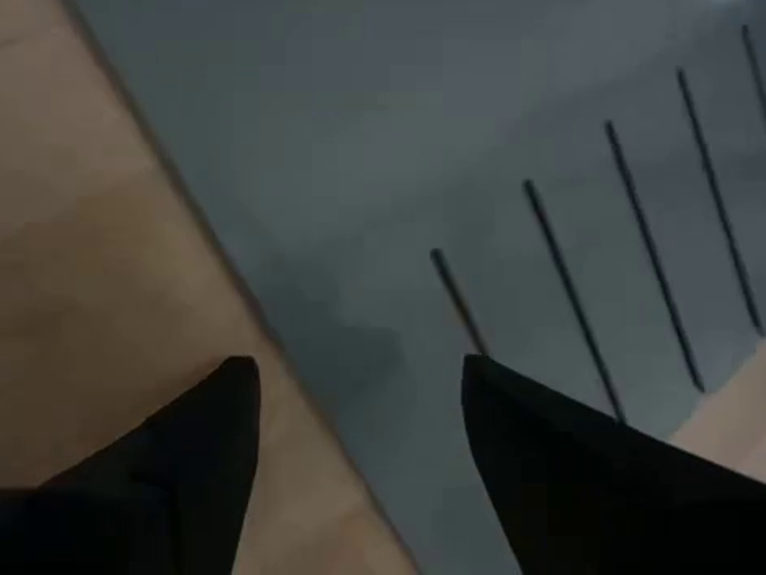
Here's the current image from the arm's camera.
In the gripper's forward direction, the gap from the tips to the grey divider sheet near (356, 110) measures 34 millimeters.
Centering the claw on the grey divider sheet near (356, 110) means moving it 1 millimeter left and 52 millimeters up.
